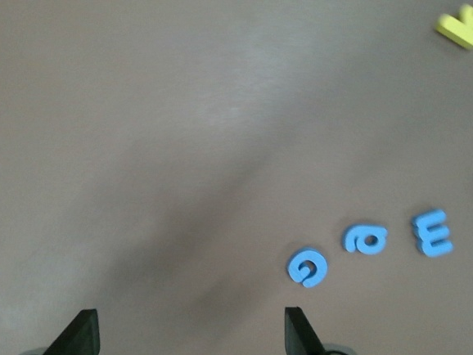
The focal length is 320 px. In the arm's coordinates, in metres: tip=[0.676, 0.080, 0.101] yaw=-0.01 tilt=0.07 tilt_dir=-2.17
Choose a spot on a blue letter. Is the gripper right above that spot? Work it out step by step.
Blue letter: pixel (434, 244)
Going straight down, the gripper lands at: (203, 247)
Offset right in the picture ~ 0.193 m
Offset up in the picture ~ 0.000 m
Picture right, in the arm's axes = (cos(yaw), sin(yaw)) = (cos(-0.01), sin(-0.01)) = (1.000, -0.010)
Picture up, in the arm's axes = (-sin(yaw), cos(yaw)) = (0.010, 1.000)
Move = offset right * picture right + offset up * picture up = 0.193 * (1.000, -0.010) + 0.000 * (0.010, 1.000) = (0.193, -0.002) m
New position = tip + move = (0.676, 0.080) + (0.193, -0.002) = (0.869, 0.078) m
Distance to move = sqrt(0.193**2 + (-0.002)**2) = 0.193 m
Lined up (within 0.02 m)? 0.193 >= 0.02, so no
